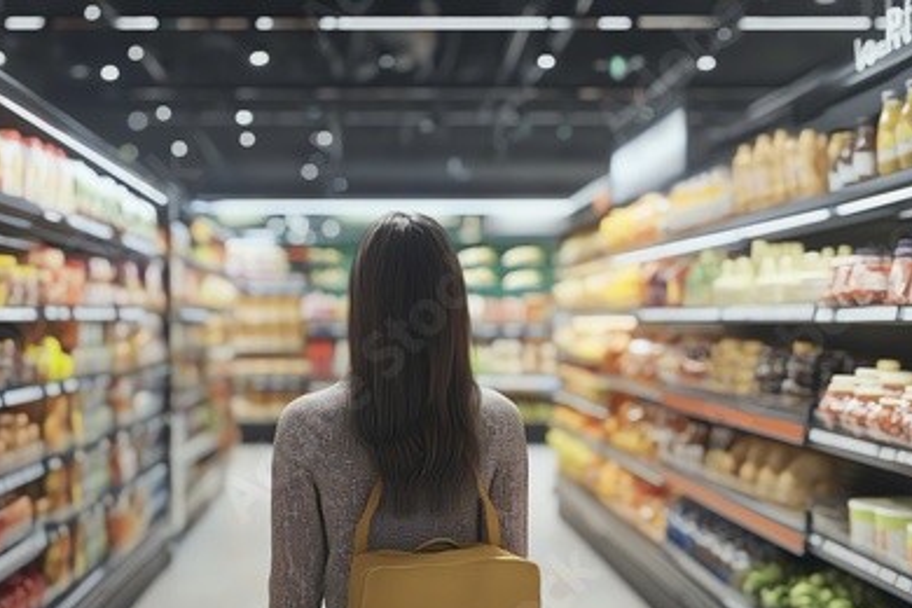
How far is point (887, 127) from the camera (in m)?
3.641
